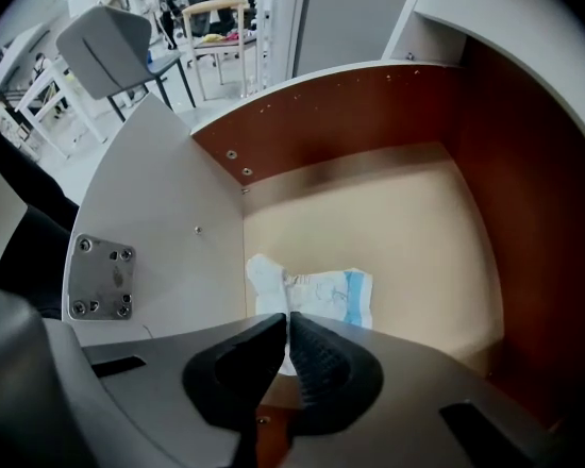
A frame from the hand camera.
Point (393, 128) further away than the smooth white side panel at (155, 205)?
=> Yes
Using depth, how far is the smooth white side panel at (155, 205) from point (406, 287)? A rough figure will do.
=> Around 24 cm
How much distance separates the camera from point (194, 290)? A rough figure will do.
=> Around 13 cm
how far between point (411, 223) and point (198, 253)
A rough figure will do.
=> Around 22 cm
